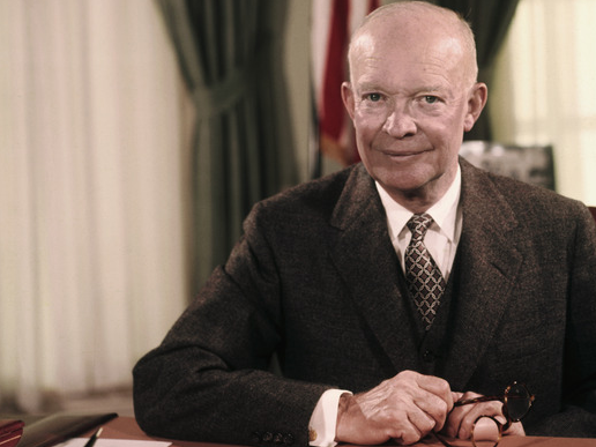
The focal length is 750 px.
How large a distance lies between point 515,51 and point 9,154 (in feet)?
9.94

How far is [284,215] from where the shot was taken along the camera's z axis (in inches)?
64.9

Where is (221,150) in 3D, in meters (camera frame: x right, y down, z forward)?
(-0.45, -0.43, 4.49)

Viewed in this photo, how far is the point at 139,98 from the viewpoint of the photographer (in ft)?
15.0

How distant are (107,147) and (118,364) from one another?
1.30 m

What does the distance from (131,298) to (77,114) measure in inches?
44.3

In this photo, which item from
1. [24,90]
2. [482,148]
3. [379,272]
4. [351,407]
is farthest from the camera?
[24,90]

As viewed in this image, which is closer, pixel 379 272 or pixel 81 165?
pixel 379 272

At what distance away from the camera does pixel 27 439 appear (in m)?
1.20

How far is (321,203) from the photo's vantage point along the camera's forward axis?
5.48 ft

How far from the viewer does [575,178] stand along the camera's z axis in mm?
4368

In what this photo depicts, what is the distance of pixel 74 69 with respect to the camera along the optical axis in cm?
446

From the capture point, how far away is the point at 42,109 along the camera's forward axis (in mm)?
4442

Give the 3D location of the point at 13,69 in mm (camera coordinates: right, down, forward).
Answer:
(-1616, -874, 4411)

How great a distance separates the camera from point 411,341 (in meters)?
1.47

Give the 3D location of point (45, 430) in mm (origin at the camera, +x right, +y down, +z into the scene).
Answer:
(-410, 337, 1253)

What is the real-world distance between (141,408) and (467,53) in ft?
2.96

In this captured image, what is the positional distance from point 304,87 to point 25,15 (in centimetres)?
165

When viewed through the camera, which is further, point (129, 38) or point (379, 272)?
point (129, 38)

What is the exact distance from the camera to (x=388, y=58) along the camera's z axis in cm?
140

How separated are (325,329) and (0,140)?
3.42m

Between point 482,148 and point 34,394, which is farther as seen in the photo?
point 34,394

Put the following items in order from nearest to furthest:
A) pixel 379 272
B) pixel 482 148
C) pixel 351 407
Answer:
pixel 351 407
pixel 379 272
pixel 482 148
